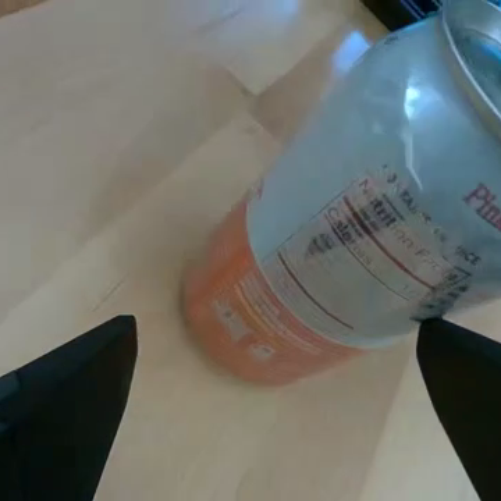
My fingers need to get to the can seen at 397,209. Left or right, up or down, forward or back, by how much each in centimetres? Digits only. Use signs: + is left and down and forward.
-2.4, -3.2, -0.5
